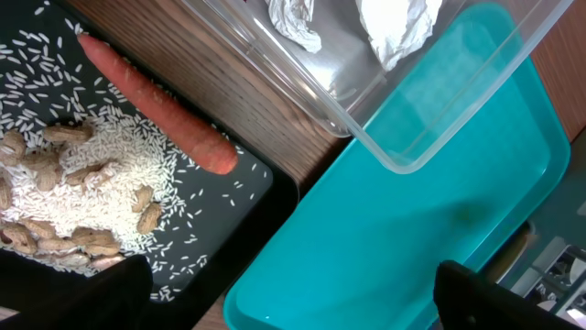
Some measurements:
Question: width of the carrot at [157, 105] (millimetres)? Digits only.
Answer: 22

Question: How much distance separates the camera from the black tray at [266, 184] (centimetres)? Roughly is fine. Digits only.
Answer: 27

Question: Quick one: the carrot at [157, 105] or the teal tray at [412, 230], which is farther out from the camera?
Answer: teal tray

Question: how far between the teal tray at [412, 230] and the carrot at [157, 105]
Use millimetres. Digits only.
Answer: 306

